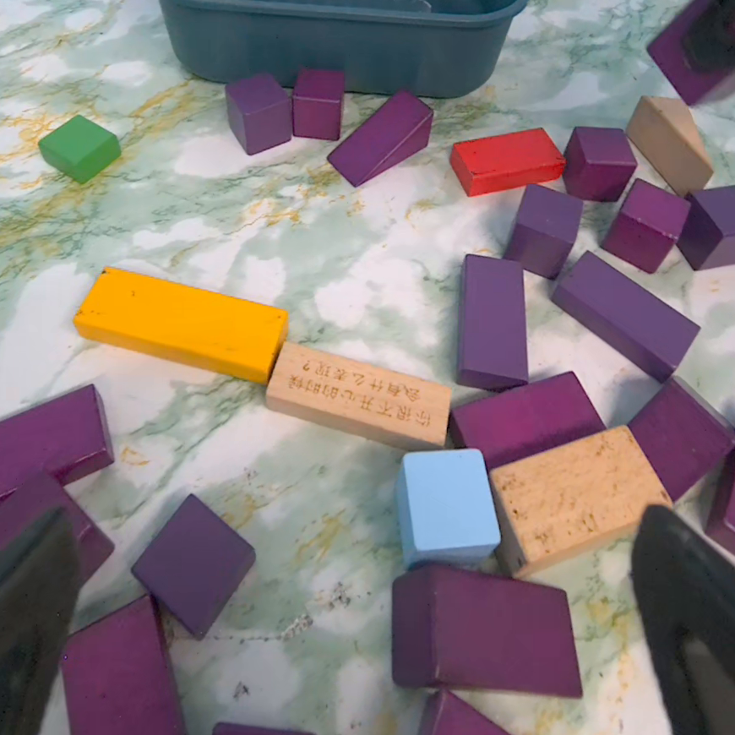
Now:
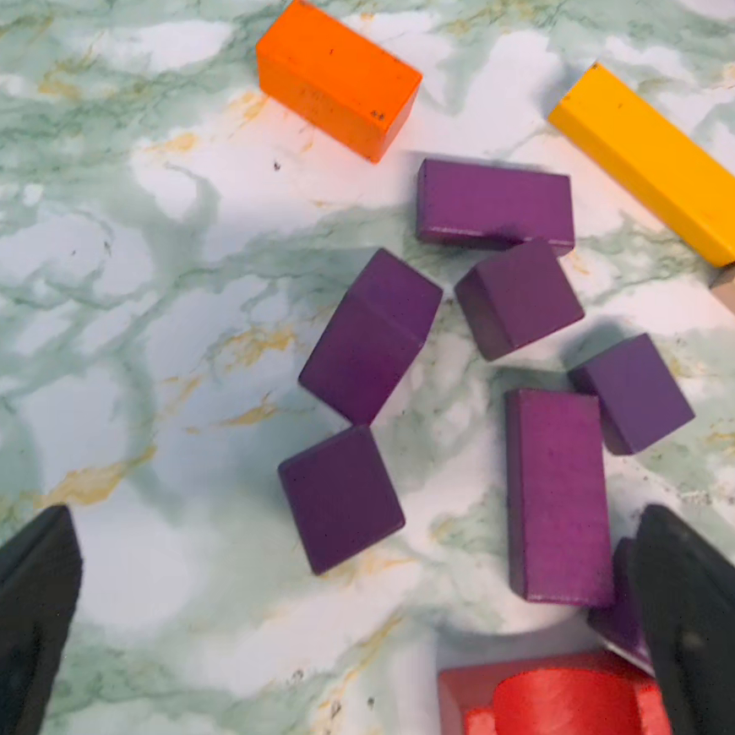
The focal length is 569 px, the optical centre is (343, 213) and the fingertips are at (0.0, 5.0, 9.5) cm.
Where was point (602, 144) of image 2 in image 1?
[125, 335]
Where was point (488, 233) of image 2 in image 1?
[11, 488]
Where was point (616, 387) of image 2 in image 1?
[164, 574]
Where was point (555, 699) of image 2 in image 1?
out of view
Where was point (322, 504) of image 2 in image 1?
out of view
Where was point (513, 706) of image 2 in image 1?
out of view
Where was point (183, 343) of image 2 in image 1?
out of view
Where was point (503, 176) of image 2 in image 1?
[21, 421]
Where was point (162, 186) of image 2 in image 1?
out of view
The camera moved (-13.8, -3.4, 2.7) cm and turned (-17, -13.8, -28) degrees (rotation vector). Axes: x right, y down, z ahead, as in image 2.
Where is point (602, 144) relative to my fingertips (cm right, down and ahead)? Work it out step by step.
Same point in image 1: (125, 335)
Lens distortion: small
Corrected for the turn = (125, 335) rotated by (17, 13.8, 28) degrees = (277, 90)
Shift in x = 277 − 602 = -325 px
Pixels from centre = 277 − 343 = -66 px
Depth = (focal length × move right − pixels from centre × move ahead) ÷ shift = (569 × (-13.8) − (-66) × 2.7) ÷ (-325) = (-7852.2 − (-178.2)) ÷ (-325) = -7674 ÷ (-325) = 23.6 cm
Right of the camera ≈ 10.7 cm
Down from the camera ≈ -2.7 cm
From the fingertips = (right, down, depth) − fingertips = (10.7, -2.7, 23.6) − (0.0, 5.0, 9.5) = (10.7, -7.7, 14.1) cm
Would the fingertips close on that exact spot? no
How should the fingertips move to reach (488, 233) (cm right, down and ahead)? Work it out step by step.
Same point in image 1: (11, 488)
Lens distortion: small
Corrected for the turn = (11, 488) rotated by (17, 13.8, 28) degrees = (146, 164)
Shift in x = 146 − 488 = -342 px
Pixels from centre = 146 − 343 = -197 px
Depth = (focal length × move right − pixels from centre × move ahead) ÷ shift = (569 × (-13.8) − (-197) × 2.7) ÷ (-342) = (-7852.2 − (-531.9)) ÷ (-342) = -7320.3 ÷ (-342) = 21.4 cm
Right of the camera = (x − centre x) × depth ÷ focal length = (488 − 343) × 21.4 ÷ 569 = 5.5 cm
Down from the camera = (y − centre y) × depth ÷ focal length = (233 − 213) × 21.4 ÷ 569 = 0.8 cm
From the fingertips = (right, down, depth) − fingertips = (5.5, 0.8, 21.4) − (0.0, 5.0, 9.5) = (5.5, -4.2, 11.9) cm
Would the fingertips close on that exact spot? no
